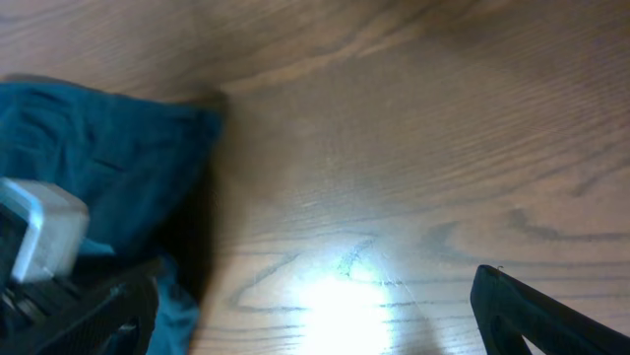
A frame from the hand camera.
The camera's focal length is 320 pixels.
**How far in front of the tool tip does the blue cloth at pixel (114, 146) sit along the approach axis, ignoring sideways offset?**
About 0.30 m along the axis.

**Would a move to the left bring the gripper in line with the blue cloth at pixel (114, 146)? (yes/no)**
yes

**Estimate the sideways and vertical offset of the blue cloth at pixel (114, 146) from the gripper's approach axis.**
The gripper should go 0.25 m left and 0.06 m down.

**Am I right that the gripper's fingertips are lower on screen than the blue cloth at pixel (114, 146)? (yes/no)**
Yes.

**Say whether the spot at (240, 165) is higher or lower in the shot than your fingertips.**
The spot at (240, 165) is higher in the shot.

